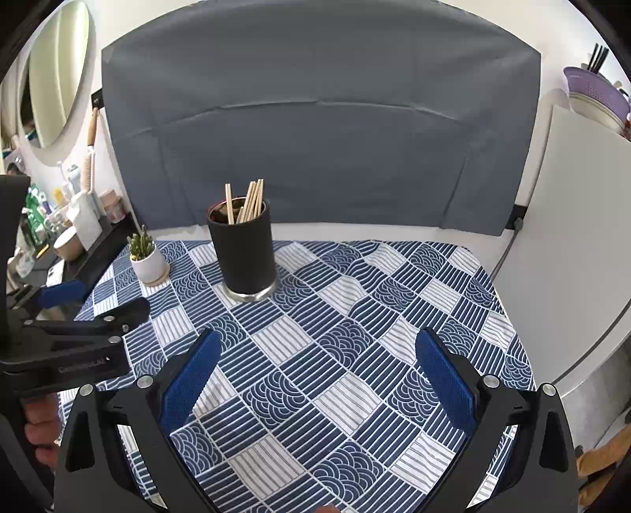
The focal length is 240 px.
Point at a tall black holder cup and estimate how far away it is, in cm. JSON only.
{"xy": [244, 250], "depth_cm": 37.4}
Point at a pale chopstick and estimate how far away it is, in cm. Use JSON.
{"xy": [228, 189], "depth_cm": 40.1}
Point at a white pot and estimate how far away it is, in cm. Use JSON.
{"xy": [150, 268], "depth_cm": 43.2}
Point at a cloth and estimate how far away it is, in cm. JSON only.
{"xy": [318, 405], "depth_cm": 29.5}
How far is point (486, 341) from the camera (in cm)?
35.3
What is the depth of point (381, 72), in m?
0.369
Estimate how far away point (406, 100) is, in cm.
40.3
